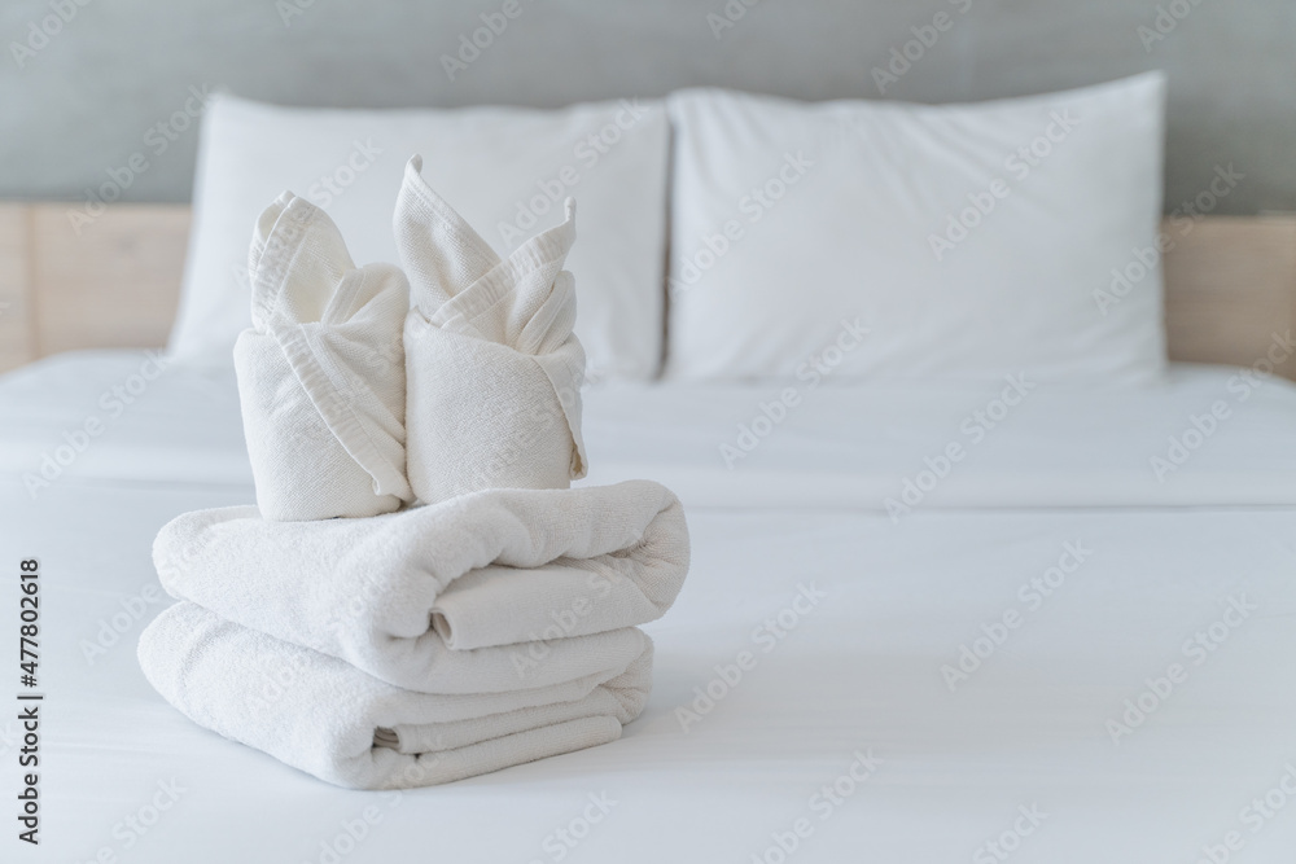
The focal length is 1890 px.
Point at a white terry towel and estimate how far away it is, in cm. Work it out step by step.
Position in the image: (445, 582)
Endpoints: (165, 582), (682, 582)
Size in pixels = 682 − 165 = 517 px
Real size ≈ 34.5 cm
Depth = focal length × real size ÷ size in pixels = 1890 × 34.5 ÷ 517 = 126.1 cm
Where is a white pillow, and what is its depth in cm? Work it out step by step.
Position in the image: (469, 176)
Endpoints: (197, 196), (664, 211)
Size in pixels = √((664 − 197)² + (211 − 196)²) = 467 px
Real size ≈ 63.5 cm
Depth = focal length × real size ÷ size in pixels = 1890 × 63.5 ÷ 467 = 257.0 cm
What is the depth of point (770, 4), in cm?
285.1
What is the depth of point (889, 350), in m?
2.465
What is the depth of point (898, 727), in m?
1.330
